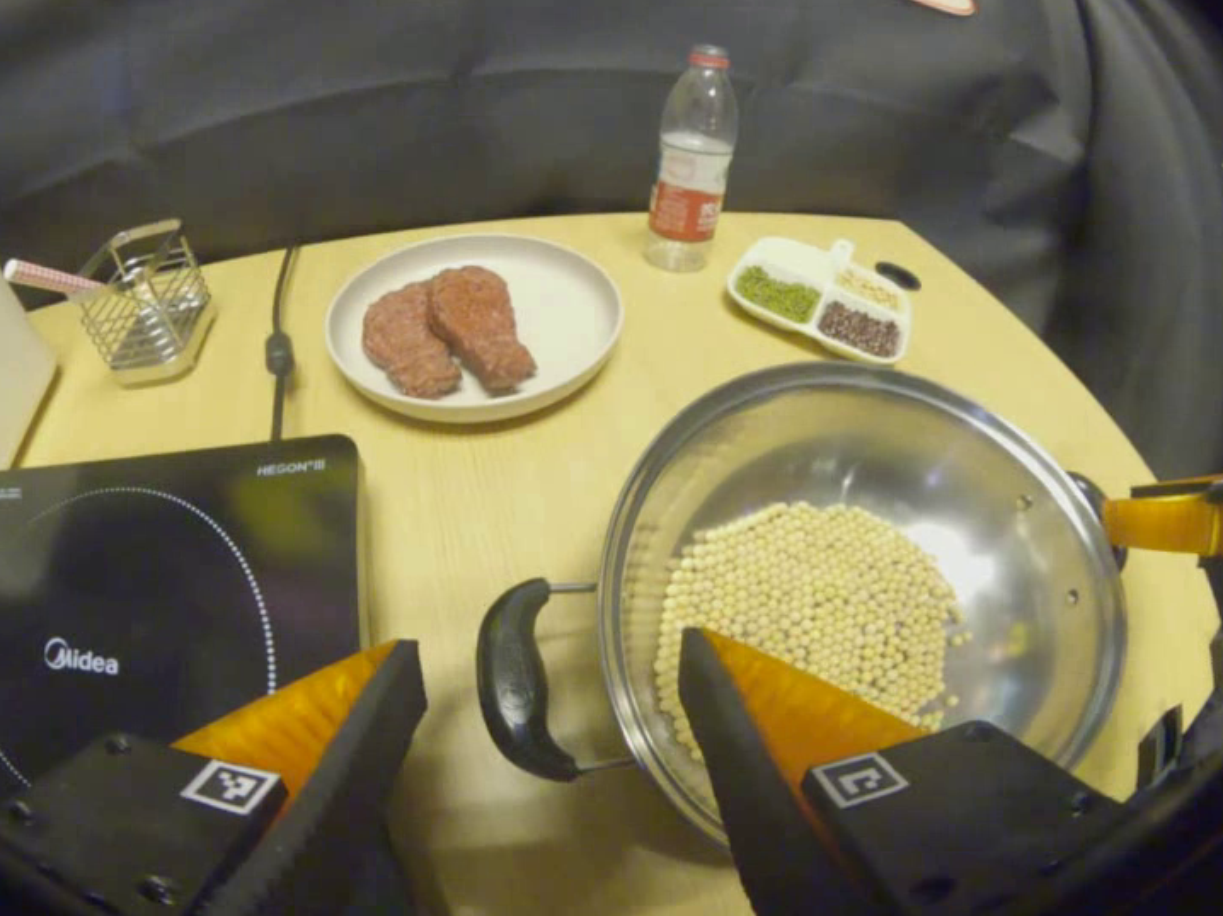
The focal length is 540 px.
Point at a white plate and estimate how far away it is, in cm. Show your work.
Location: (566, 297)
Edge pixels: (327, 340), (623, 316)
Apparent size = sqrt((623 - 327)^2 + (340 - 316)^2) = 297 px
True size: about 21.7 cm
Distance from the camera = focal length * true size / apparent size = 540 * 21.7 / 297 = 39.5 cm
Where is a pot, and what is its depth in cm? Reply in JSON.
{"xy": [823, 433], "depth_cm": 27.6}
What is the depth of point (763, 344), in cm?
40.5
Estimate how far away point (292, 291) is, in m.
0.448
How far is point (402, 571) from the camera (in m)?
0.265
